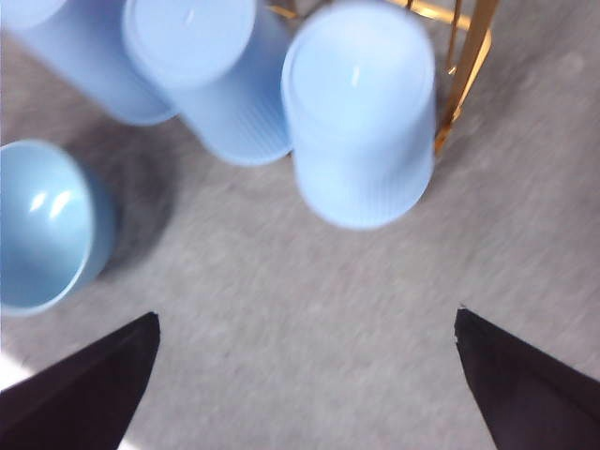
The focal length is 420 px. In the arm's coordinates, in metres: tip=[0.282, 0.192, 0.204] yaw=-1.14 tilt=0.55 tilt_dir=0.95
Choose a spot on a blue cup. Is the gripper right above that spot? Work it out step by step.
Blue cup: at (213, 53)
Where the gripper would land: (380, 291)
Gap right in the picture ≈ -0.048 m
Gap up in the picture ≈ 0.100 m
Picture right, in the arm's axes = (cos(yaw), sin(yaw)) = (cos(-1.14), sin(-1.14)) = (0.418, -0.909)
Picture up, in the arm's axes = (-sin(yaw), cos(yaw)) = (0.909, 0.418)
Move = gap right × picture right + gap up × picture up = -0.048 × (0.418, -0.909) + 0.100 × (0.909, 0.418) = (0.071, 0.085) m
New position = tip + move = (0.282, 0.192) + (0.071, 0.085) = (0.353, 0.277) m
Distance to move = √(0.071² + 0.085²) = 0.111 m
Lined up (within 0.02 m)? 0.111 ≥ 0.02, so no
